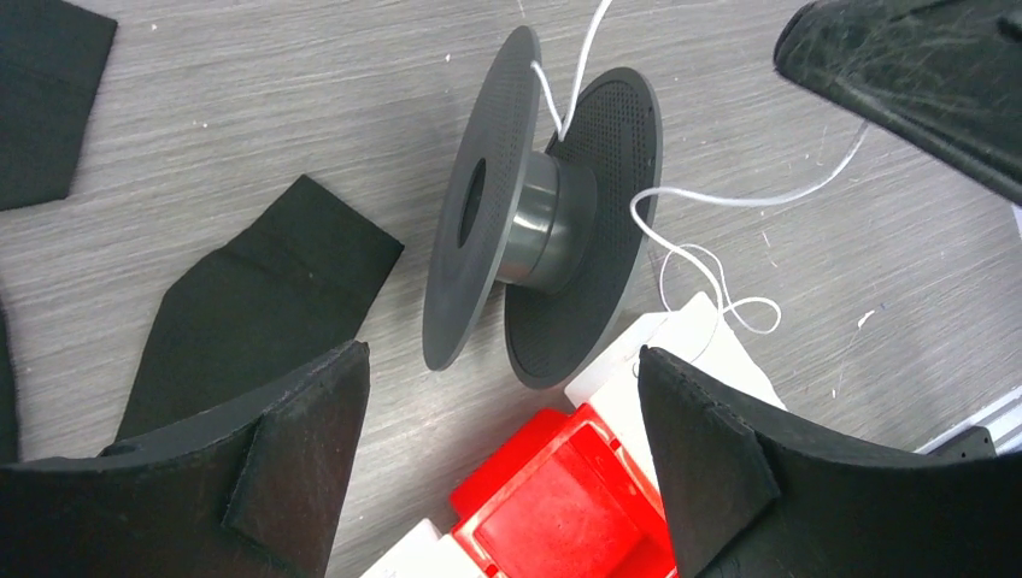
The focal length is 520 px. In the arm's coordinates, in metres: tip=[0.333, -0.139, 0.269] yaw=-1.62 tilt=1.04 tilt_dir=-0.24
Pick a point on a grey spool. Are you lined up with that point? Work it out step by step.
Grey spool: at (538, 231)
Spot straight below the gripper: (427, 358)
Gap right in the picture ≈ 0.055 m
Gap up in the picture ≈ 0.068 m
Picture right, in the arm's axes = (cos(yaw), sin(yaw)) = (cos(-1.62), sin(-1.62)) = (-0.049, -0.999)
Picture up, in the arm's axes = (-sin(yaw), cos(yaw)) = (0.999, -0.049)
Move = gap right × picture right + gap up × picture up = 0.055 × (-0.049, -0.999) + 0.068 × (0.999, -0.049) = (0.065, -0.058) m
Target = tip + move = (0.333, -0.139) + (0.065, -0.058) = (0.398, -0.197) m
Length of the move = √(0.065² + (-0.058)²) = 0.087 m
Lined up (within 0.02 m)? 0.087 ≥ 0.02, so no
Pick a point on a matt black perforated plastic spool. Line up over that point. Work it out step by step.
Matt black perforated plastic spool: at (558, 324)
Spot straight below the gripper: (427, 358)
Gap right in the picture ≈ 0.073 m
Gap up in the picture ≈ 0.020 m
Picture right, in the arm's axes = (cos(yaw), sin(yaw)) = (cos(-1.62), sin(-1.62)) = (-0.049, -0.999)
Picture up, in the arm's axes = (-sin(yaw), cos(yaw)) = (0.999, -0.049)
Move = gap right × picture right + gap up × picture up = 0.073 × (-0.049, -0.999) + 0.020 × (0.999, -0.049) = (0.016, -0.074) m
Target = tip + move = (0.333, -0.139) + (0.016, -0.074) = (0.349, -0.213) m
Length of the move = √(0.016² + (-0.074)²) = 0.076 m
Lined up before moving (within 0.02 m)? 0.076 ≥ 0.02, so no
